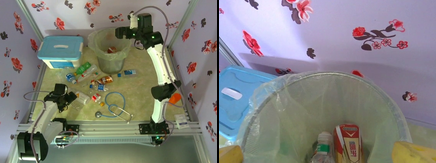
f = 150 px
Distance, please: fingertips to the white cap near [322, 157]. Measure in millimetres. Leave out the unit. -> 336
How should I move — left/right, up/down — so the gripper aims at the orange-red label near [348, 151] in millimetres? -> 81 to the right / 210 down
how far do I still have to push forward to be even with the orange-red label near [348, 151]
Measure in millimetres. Leave out the unit. -> 198
